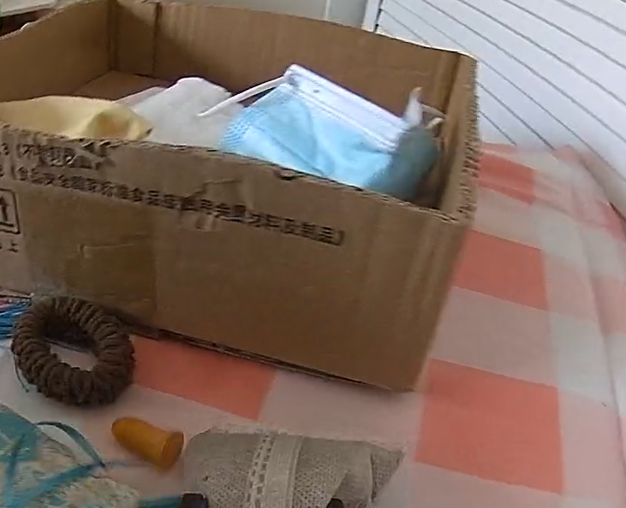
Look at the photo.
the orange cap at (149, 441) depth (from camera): 19 cm
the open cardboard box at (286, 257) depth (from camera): 21 cm
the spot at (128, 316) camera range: 23 cm
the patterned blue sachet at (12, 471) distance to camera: 15 cm
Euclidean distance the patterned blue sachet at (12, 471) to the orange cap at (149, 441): 5 cm
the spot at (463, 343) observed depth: 26 cm
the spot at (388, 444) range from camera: 21 cm
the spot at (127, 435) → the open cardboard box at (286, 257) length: 8 cm
